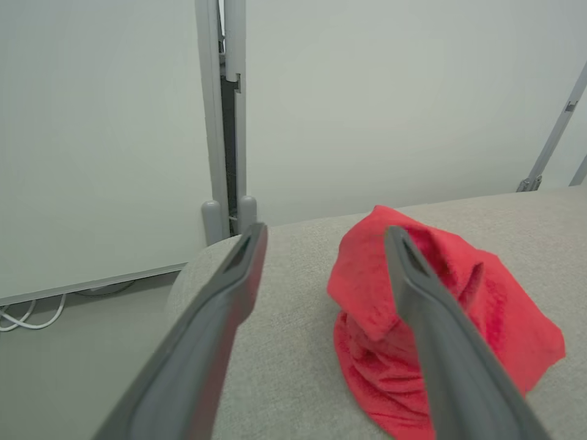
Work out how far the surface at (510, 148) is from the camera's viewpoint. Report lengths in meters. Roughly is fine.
About 0.91 meters
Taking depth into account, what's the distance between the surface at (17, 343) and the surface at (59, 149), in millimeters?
About 426 millimeters
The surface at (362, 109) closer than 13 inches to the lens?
No
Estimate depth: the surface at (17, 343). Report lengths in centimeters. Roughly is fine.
About 64 centimeters
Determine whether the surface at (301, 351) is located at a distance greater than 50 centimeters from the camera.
No
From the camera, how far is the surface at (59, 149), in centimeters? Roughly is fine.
About 53 centimeters
